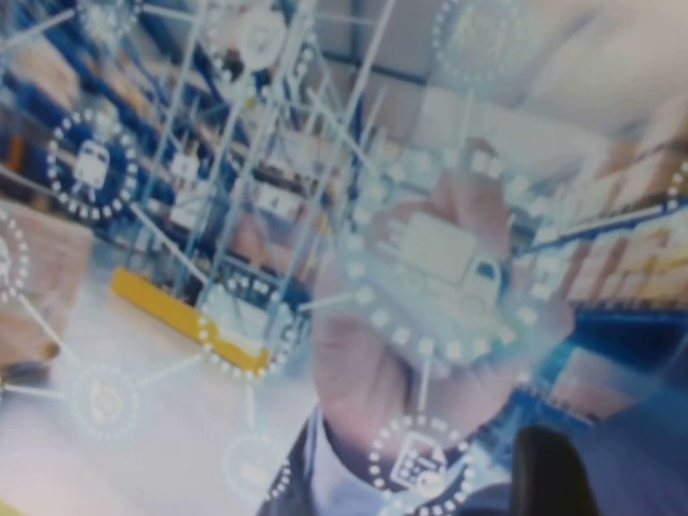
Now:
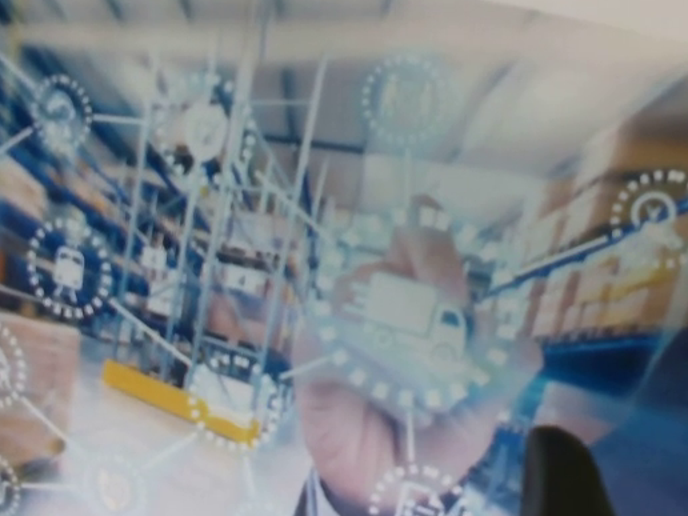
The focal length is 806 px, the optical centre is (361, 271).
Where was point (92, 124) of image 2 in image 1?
[140, 15]
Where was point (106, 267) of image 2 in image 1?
[132, 168]
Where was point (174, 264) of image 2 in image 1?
[205, 175]
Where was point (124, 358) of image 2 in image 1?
[137, 267]
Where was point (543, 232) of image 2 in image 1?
[597, 194]
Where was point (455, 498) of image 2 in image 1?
[459, 454]
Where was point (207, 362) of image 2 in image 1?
[224, 282]
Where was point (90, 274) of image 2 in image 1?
[113, 173]
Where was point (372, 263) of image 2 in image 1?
[415, 202]
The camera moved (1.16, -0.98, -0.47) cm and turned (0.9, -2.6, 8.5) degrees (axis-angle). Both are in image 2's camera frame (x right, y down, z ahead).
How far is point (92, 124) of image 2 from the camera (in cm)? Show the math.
In image 1: (140, 15)
Lens distortion: small
Corrected for the turn = (140, 15) rotated by (-0.9, 2.6, -8.5) degrees = (146, 64)
Parallax in y = 64 − 124 = -60 px
Pixels from centre = 64 − 271 = -207 px
Depth = (focal length × move down − pixels from centre × move ahead) / parallax = (806 × (-0.98) − (-207) × (-0.47)) / (-60) = (-789.88 − 97.29) / (-60) = -887.17 / (-60) = 14.8 cm
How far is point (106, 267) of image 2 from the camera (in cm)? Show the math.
In image 1: (132, 168)
Lens distortion: small
Corrected for the turn = (132, 168) rotated by (-0.9, 2.6, -8.5) degrees = (160, 214)
Parallax in x = 160 − 106 = 54 px
Pixels from centre = 160 − 361 = -201 px
Depth = (focal length × move right − pixels from centre × move ahead) / parallax = (806 × 1.16 − (-201) × (-0.47)) / 54 = (934.96 − 94.47) / 54 = 840.49 / 54 = 15.6 cm
